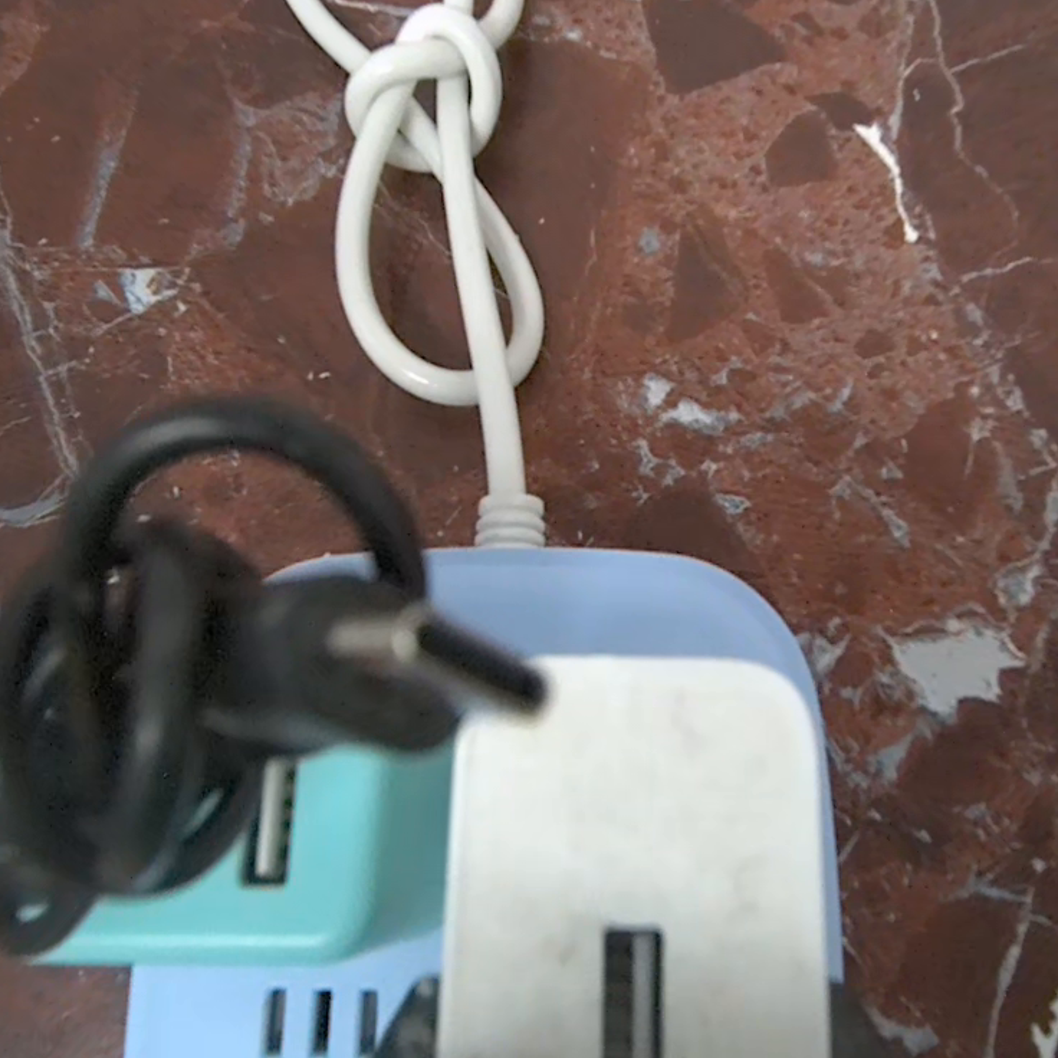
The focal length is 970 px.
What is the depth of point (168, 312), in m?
0.20
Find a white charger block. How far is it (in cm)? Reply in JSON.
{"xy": [638, 810], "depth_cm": 8.3}
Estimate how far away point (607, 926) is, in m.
0.08
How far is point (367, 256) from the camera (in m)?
0.19
